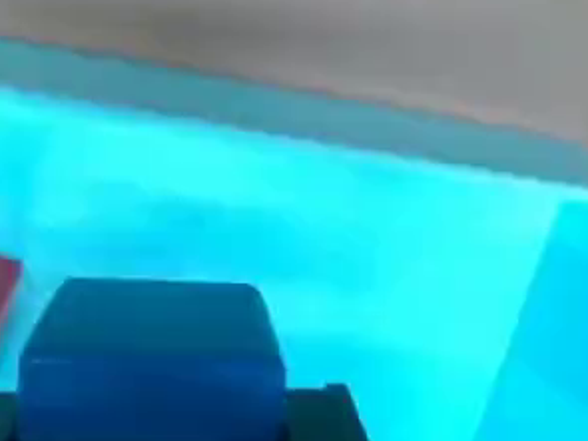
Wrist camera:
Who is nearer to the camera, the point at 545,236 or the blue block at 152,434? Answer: The closer one is the blue block at 152,434.
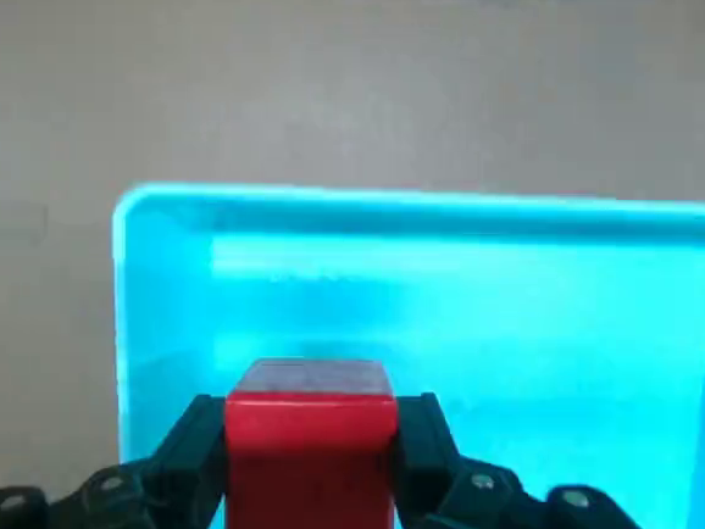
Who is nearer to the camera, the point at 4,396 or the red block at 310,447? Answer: The closer one is the red block at 310,447.
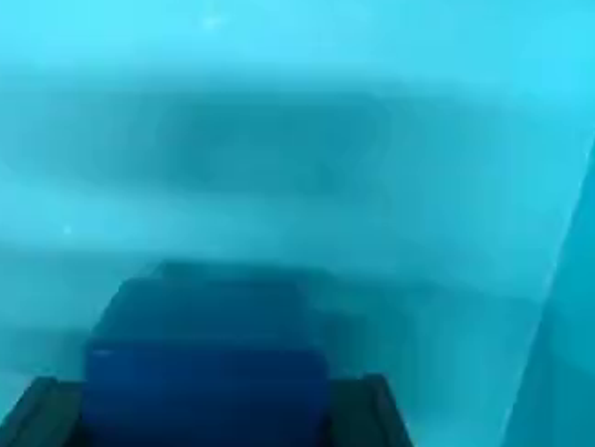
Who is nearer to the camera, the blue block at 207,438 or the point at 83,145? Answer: The closer one is the blue block at 207,438.
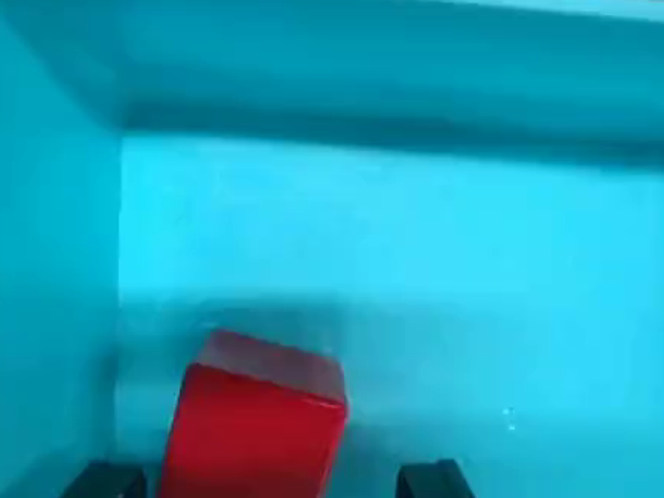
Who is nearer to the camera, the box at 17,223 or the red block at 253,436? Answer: The closer one is the box.
